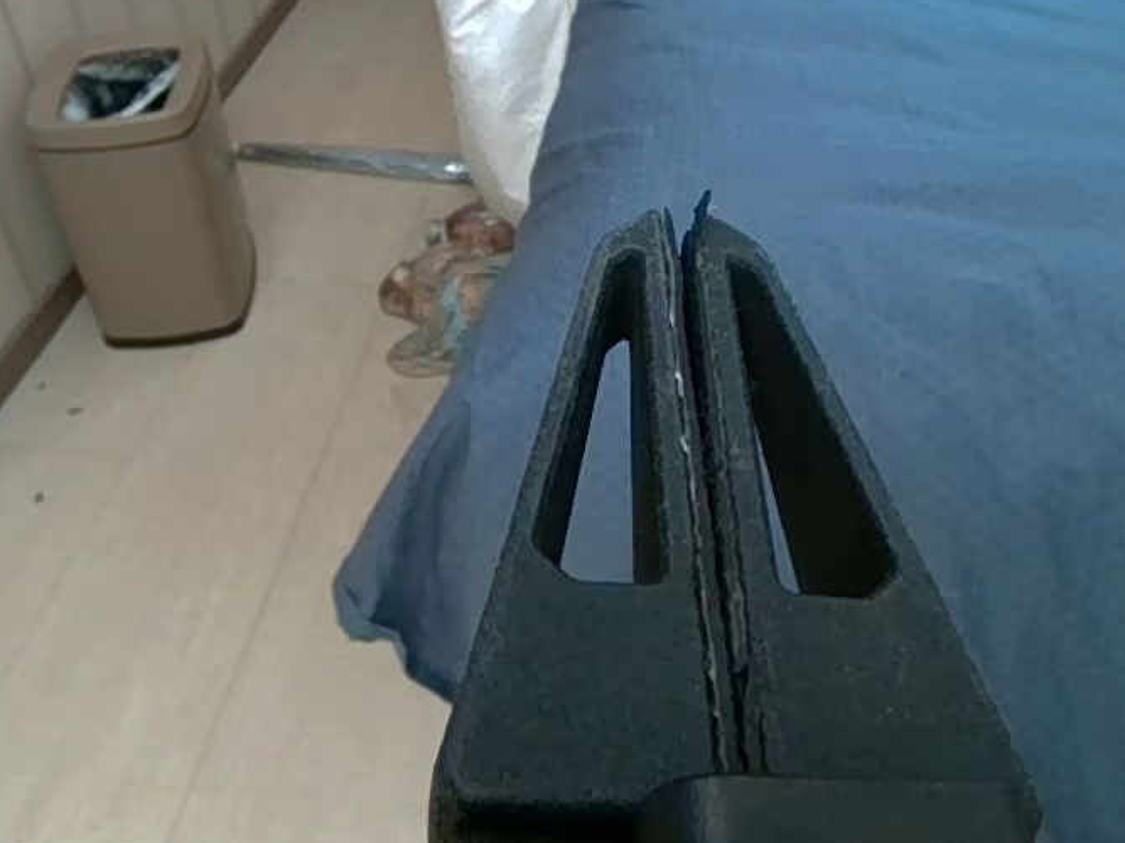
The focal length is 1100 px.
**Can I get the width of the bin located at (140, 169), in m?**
It's about 0.175 meters across.

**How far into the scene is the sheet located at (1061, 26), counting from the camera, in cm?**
Its depth is about 55.6 centimeters.

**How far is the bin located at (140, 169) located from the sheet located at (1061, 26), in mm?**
Around 837 millimeters, point to point.

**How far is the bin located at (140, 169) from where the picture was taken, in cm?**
It's roughly 105.5 centimeters from the lens.

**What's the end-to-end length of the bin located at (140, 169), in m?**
0.329 meters or so.

